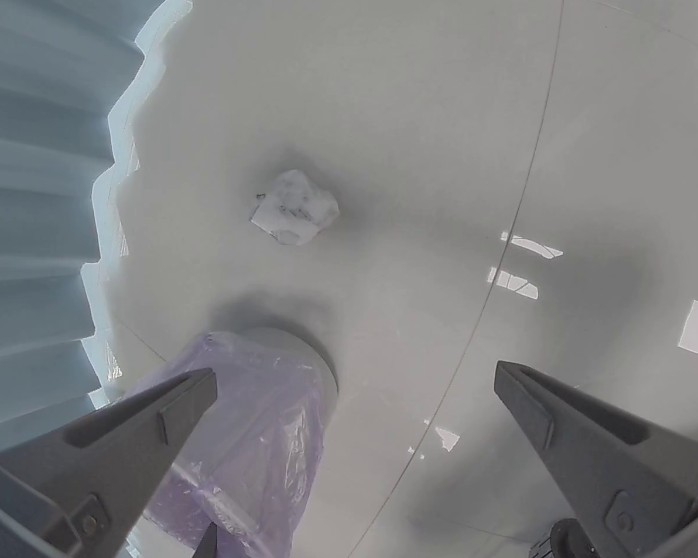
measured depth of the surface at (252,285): 469 millimeters.
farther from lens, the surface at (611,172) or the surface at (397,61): The surface at (397,61).
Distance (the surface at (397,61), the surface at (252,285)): 393 millimeters.
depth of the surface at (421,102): 337 millimeters.
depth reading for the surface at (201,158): 472 millimeters.
